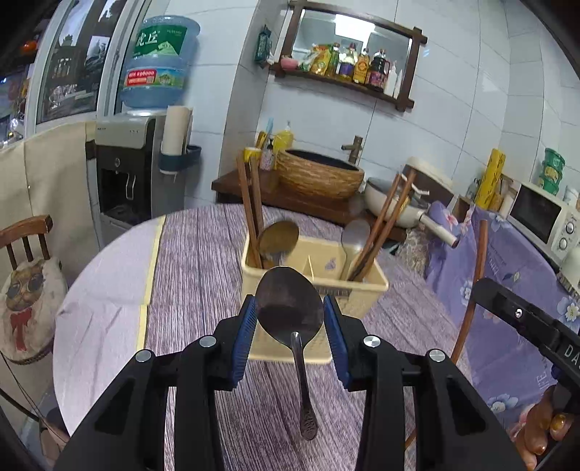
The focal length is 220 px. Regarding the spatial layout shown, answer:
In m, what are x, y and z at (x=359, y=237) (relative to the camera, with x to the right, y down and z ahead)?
(0.076, -0.006, 0.239)

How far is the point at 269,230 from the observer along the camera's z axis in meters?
0.208

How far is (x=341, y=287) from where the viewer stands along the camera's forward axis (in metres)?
0.191

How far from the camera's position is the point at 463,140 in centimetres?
89.5

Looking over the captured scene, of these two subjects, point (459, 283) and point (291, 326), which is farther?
point (459, 283)

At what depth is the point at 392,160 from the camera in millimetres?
1060

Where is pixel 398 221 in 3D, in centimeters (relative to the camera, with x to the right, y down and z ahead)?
(40.5, -8.3, 76.6)

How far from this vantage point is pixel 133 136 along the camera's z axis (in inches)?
20.41

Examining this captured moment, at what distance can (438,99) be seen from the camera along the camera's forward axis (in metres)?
0.825

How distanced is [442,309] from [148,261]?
0.640 meters

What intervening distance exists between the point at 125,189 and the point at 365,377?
90.1cm

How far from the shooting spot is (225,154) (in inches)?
33.28

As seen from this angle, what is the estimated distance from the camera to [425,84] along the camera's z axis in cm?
80.3

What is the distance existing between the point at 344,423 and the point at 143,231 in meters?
0.510

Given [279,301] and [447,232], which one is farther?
[447,232]

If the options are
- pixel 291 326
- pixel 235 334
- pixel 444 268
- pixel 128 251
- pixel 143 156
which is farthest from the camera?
pixel 444 268

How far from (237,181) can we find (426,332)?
0.814m
